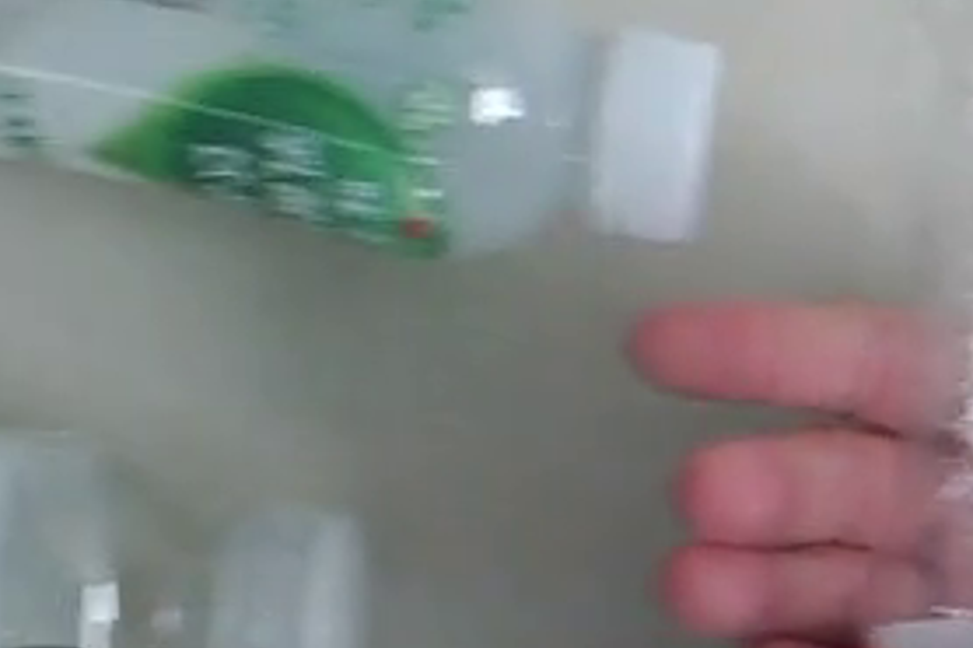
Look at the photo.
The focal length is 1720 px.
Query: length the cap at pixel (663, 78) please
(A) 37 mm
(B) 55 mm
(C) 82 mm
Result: (A) 37 mm
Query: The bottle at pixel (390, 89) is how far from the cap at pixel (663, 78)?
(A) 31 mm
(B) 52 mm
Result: (B) 52 mm
